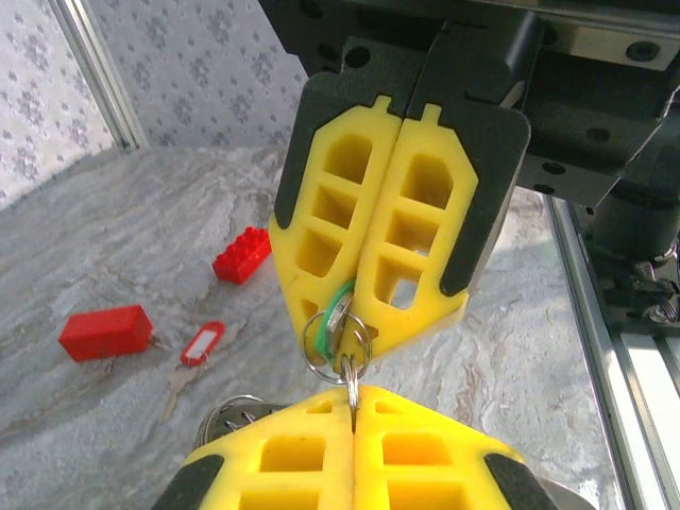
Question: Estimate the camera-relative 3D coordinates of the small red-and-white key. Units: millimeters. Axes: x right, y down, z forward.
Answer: (-116, 68, 355)

